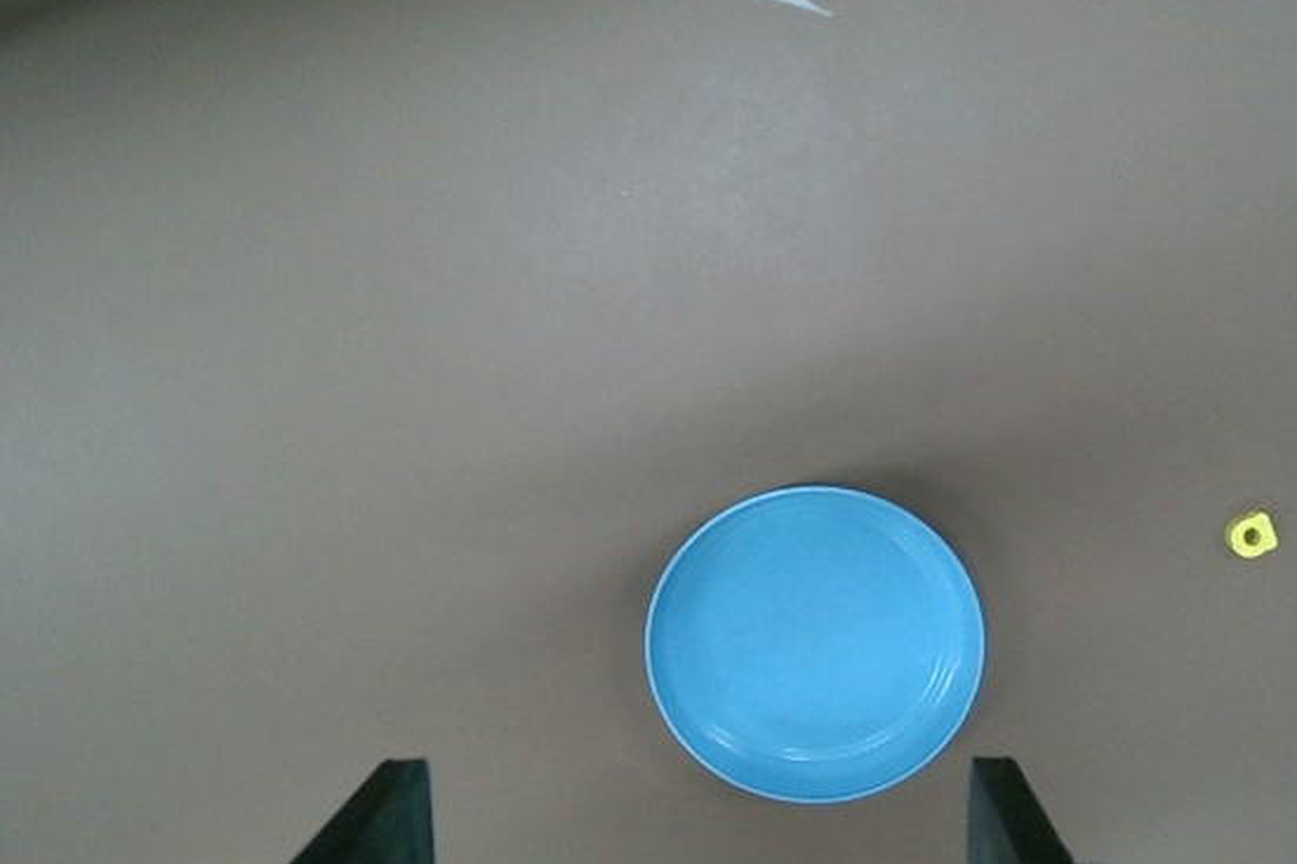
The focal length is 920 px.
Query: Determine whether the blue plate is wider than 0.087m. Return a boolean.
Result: true
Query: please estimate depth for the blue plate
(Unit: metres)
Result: 0.547
